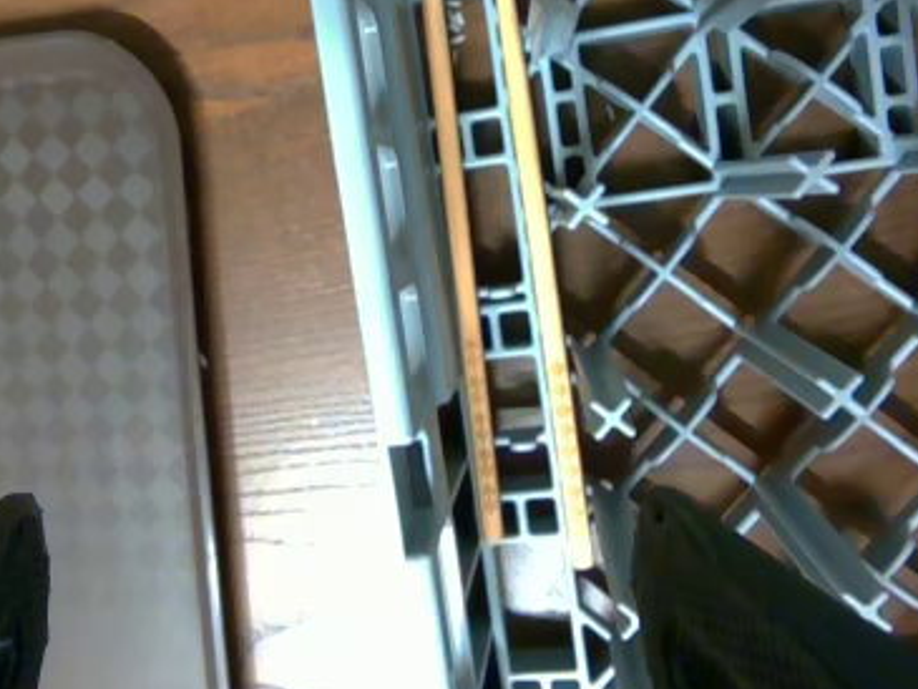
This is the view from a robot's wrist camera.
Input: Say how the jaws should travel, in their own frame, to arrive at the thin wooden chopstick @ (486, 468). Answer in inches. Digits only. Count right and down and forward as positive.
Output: [+1.9, +4.4, +6.1]
